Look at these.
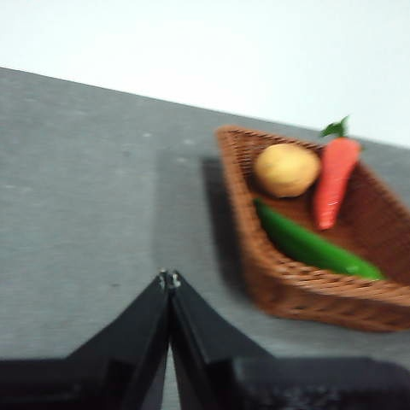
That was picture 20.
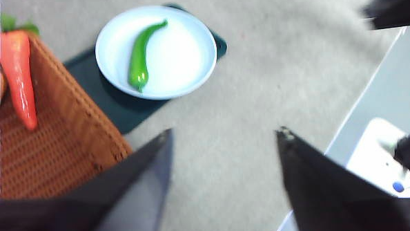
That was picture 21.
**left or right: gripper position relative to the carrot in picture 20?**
left

